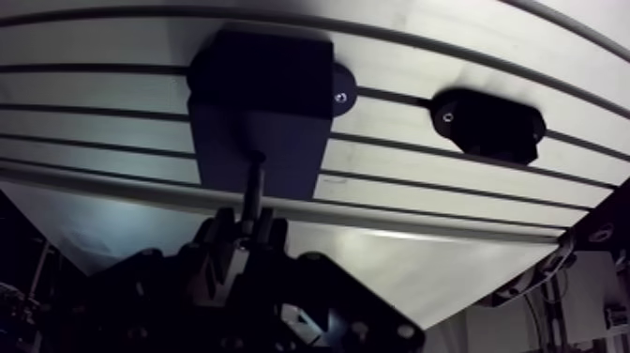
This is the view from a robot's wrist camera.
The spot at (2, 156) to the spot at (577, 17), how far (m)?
About 0.59 meters, straight-line.
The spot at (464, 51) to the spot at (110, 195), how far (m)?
About 0.38 meters, straight-line.
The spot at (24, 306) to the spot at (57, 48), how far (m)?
About 4.26 meters, straight-line.
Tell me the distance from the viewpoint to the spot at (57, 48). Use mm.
211 millimeters, roughly.
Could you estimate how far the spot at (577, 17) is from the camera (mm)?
The spot at (577, 17) sits about 167 millimeters away.
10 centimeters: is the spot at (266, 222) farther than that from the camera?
yes
